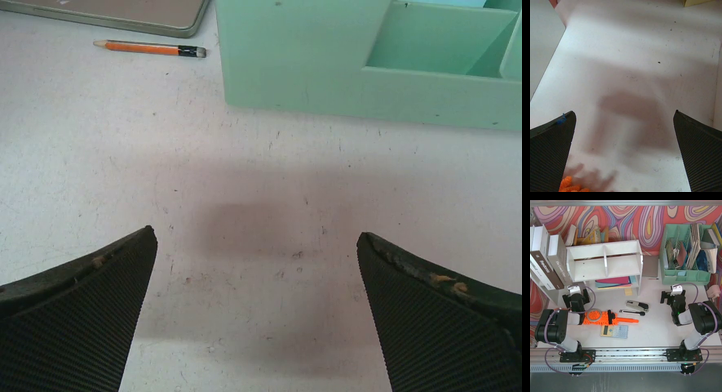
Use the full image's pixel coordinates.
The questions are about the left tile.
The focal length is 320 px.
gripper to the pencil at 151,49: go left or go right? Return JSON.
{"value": "left"}
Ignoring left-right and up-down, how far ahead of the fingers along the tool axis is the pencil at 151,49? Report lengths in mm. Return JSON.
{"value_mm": 157}
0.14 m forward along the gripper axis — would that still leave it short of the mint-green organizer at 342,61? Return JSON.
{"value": false}
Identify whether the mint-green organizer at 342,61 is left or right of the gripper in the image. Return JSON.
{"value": "right"}
